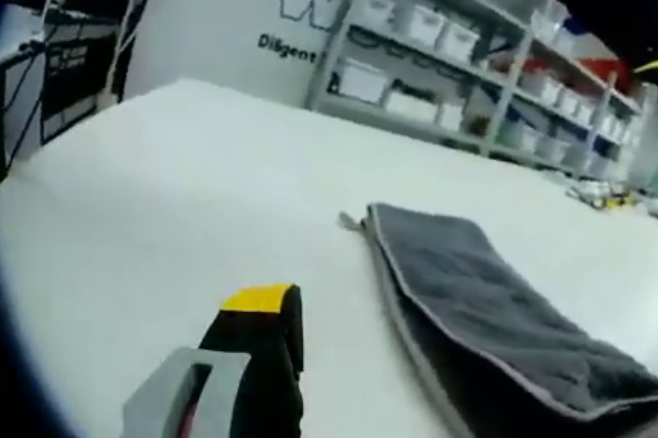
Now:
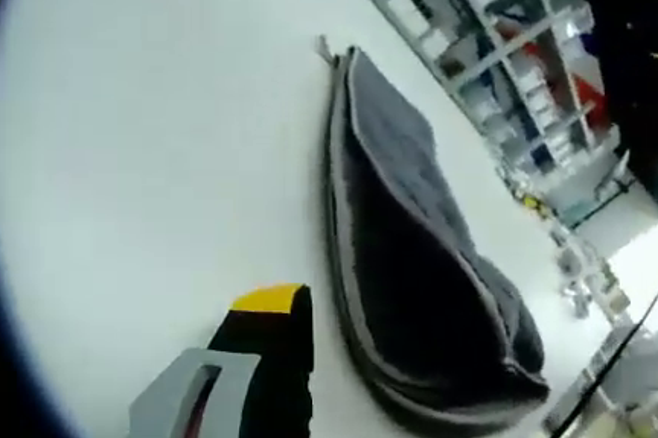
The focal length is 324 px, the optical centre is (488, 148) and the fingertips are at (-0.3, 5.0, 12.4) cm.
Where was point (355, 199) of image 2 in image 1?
[428, 351]
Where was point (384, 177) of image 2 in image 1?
[443, 324]
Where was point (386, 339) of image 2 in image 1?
out of view
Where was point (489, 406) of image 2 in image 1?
out of view
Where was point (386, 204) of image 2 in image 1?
[450, 347]
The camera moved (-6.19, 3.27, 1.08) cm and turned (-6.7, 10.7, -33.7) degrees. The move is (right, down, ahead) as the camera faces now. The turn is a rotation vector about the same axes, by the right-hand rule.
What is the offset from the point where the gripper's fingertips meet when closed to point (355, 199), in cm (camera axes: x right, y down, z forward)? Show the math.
In image 1: (428, 351)
Lens distortion: too large to triangulate
Depth by eye ≈ 18.0 cm
Right of the camera ≈ -7.9 cm
Down from the camera ≈ 3.1 cm
From the fingertips = (right, down, depth) - fingertips = (-7.9, 3.1, 18.0) - (-0.3, 5.0, 12.4) = (-7.6, -1.9, 5.6) cm
Between the fingers? no
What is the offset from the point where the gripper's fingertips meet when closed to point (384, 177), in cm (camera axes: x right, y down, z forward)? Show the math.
In image 1: (443, 324)
Lens distortion: too large to triangulate
Depth by eye ≈ 19.2 cm
Right of the camera ≈ -6.4 cm
Down from the camera ≈ 1.8 cm
From the fingertips = (right, down, depth) - fingertips = (-6.4, 1.8, 19.2) - (-0.3, 5.0, 12.4) = (-6.1, -3.2, 6.8) cm
Between the fingers? no
